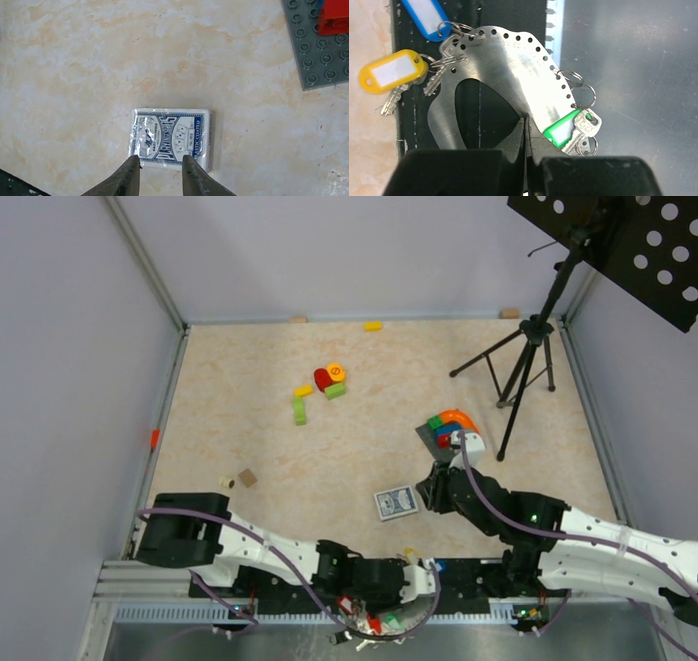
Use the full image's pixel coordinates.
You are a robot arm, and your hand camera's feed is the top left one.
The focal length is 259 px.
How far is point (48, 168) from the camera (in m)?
0.35
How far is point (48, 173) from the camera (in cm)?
35.0
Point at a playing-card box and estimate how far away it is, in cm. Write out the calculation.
Pixel: (172, 136)
Edges: (130, 137), (209, 140)
Span in the image = sqrt((209 - 130)^2 + (140 - 137)^2) = 79 px
Actual span: about 8.9 cm
Distance from the camera = focal length * actual span / span in the image = 259 * 8.9 / 79 = 29.2 cm
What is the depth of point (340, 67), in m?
0.24
